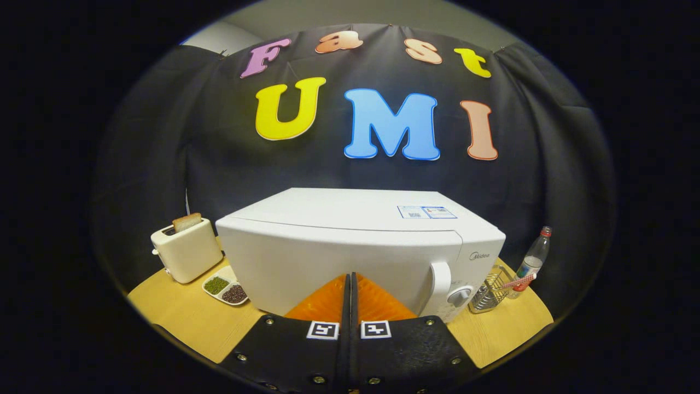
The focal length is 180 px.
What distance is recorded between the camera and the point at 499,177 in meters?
0.53

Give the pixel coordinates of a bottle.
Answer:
(533, 262)

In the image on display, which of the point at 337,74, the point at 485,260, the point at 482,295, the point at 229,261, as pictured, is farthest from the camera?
the point at 337,74

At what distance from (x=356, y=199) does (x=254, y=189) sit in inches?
20.61

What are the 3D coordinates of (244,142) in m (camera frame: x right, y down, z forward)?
(-0.448, -0.291, 0.590)

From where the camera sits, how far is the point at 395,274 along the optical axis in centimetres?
16.7

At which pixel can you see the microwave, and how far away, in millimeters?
[350, 246], 161 millimeters

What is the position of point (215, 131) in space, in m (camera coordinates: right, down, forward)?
(-0.639, -0.382, 0.566)

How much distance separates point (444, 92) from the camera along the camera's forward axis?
49.0 centimetres

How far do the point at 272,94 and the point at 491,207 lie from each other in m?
1.03

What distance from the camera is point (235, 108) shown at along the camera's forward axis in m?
0.55

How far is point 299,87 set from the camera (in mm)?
539

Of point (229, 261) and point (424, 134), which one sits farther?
point (424, 134)

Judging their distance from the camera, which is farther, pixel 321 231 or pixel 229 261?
pixel 229 261

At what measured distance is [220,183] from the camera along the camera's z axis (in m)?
0.62

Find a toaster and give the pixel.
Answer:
(186,249)

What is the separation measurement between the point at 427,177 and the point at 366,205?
0.41 m

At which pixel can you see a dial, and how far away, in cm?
(459, 295), 17.0 cm

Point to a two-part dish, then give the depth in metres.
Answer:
(225,288), 0.301 metres

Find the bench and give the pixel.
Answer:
(503, 328)

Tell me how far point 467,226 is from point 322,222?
0.563ft

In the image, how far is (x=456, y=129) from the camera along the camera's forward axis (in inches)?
20.73

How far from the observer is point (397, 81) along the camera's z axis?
0.50m
